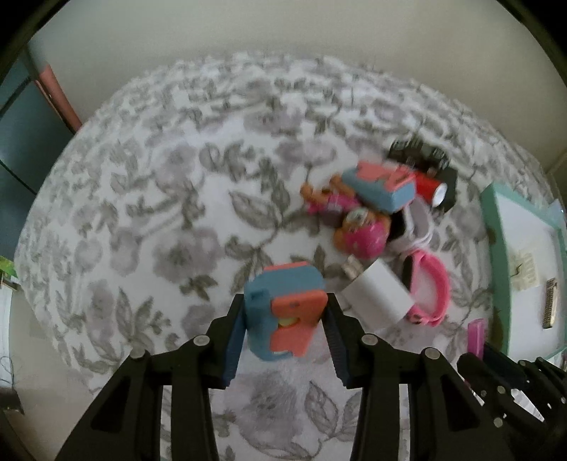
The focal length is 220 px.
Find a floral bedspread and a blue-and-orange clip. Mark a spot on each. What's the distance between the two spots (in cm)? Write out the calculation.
Floral bedspread: pixel (172, 197), depth ≈ 21.4 cm
Blue-and-orange clip: pixel (286, 298), depth ≈ 9.5 cm
Offset in the image plane ≈ 14.4 cm
Depth offset = 21.4 - 9.5 = 11.9 cm
Distance = √(offset in the image plane² + depth offset²) = √(14.4² + 11.9²) = 18.7 cm
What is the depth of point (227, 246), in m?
0.190
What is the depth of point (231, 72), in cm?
32.4
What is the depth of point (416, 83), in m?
0.297
